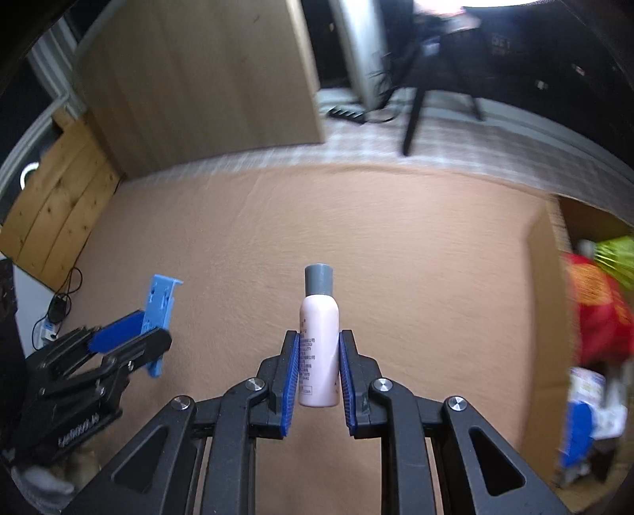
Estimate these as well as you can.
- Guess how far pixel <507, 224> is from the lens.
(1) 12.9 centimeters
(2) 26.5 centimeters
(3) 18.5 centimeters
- (3)
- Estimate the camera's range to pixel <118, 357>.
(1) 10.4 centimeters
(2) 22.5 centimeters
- (1)
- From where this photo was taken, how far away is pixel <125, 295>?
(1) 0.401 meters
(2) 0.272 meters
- (2)
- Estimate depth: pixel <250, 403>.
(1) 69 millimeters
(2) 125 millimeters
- (1)
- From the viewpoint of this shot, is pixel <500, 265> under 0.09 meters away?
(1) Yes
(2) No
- (2)
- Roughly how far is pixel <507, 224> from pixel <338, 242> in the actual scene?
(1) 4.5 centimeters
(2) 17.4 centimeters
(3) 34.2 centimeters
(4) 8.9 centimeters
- (2)
